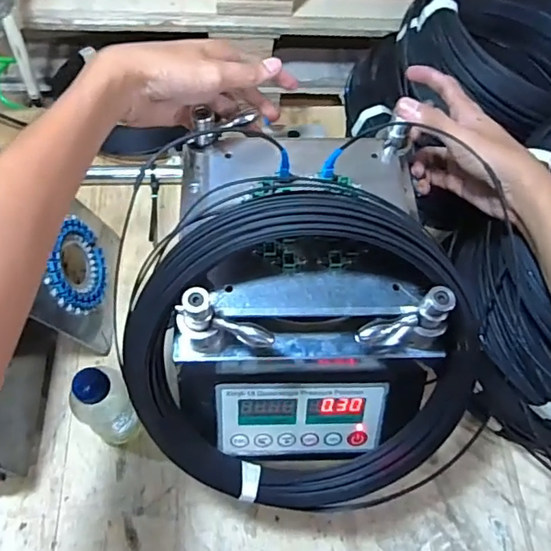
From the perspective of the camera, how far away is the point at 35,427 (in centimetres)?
59.2

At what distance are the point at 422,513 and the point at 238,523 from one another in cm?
20.7

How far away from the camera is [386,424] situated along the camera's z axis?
1.579ft

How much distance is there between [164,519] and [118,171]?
1.571 ft

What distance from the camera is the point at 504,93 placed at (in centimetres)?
58.2

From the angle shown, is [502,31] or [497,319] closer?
[497,319]

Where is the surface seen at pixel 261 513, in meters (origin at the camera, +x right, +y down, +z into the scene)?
(-0.017, 0.265, 0.572)

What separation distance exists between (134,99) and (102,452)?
40.4cm

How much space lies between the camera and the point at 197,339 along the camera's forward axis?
39.4cm

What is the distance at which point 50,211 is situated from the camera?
0.304 metres

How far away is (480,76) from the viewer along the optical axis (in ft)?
1.928

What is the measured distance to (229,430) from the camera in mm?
476

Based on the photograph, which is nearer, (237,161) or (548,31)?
(237,161)

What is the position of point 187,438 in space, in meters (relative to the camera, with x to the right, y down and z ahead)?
(-0.077, 0.141, 0.445)

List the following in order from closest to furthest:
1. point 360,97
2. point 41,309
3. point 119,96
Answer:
1. point 119,96
2. point 41,309
3. point 360,97

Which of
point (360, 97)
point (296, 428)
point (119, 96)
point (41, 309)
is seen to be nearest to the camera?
point (119, 96)

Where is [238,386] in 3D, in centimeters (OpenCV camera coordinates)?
(-3.3, 9.7, 45.0)

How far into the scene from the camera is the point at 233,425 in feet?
1.552

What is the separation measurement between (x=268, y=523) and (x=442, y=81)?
1.607 ft

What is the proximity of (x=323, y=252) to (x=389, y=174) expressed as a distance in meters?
0.104

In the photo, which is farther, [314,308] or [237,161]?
[237,161]

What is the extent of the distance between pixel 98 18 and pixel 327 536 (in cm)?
80.4

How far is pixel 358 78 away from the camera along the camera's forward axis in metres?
0.744
